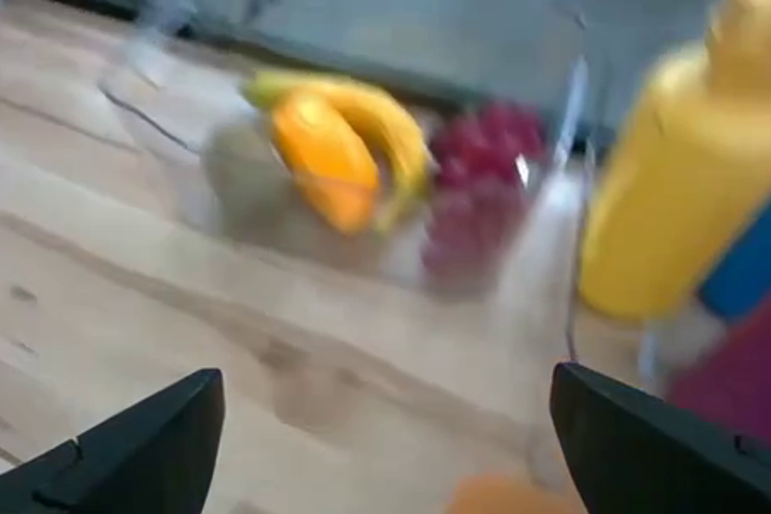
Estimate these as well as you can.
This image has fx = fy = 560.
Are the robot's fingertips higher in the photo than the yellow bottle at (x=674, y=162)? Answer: No.
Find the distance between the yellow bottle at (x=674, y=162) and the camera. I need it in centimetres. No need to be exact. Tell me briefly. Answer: Approximately 23 centimetres.
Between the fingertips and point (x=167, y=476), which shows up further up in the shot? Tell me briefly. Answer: In the shot, the fingertips appear further up.
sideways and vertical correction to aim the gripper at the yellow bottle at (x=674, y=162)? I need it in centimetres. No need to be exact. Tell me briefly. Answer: About 13 centimetres to the right and 3 centimetres up.
